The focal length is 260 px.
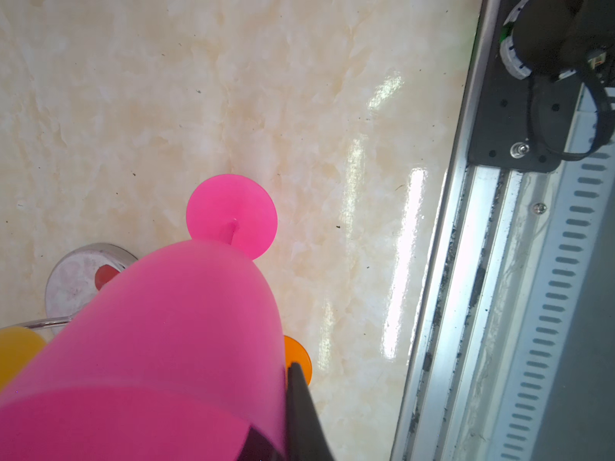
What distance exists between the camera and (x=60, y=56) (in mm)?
267

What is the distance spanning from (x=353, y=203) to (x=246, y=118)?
0.453ft

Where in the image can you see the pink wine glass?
(179,339)

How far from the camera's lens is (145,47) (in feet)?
0.856

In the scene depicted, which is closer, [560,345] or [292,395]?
[292,395]

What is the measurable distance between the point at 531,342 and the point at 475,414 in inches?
3.53

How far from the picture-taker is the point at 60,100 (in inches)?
10.75

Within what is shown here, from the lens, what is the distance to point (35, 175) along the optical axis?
286 millimetres

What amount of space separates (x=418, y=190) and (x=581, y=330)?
0.641ft

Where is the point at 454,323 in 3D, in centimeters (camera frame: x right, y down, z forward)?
(14.8, 8.9, 28.0)

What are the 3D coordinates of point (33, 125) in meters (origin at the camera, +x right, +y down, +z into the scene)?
(-0.330, -0.118, 0.279)

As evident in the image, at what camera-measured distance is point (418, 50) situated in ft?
0.819

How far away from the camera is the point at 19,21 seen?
0.867 ft

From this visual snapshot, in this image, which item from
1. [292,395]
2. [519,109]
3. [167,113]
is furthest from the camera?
[167,113]

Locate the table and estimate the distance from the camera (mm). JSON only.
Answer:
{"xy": [123, 100], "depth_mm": 269}

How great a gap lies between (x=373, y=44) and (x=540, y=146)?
16.9cm

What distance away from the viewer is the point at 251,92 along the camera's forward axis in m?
0.261

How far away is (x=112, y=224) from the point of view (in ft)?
0.945

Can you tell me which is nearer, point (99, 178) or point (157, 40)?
point (157, 40)
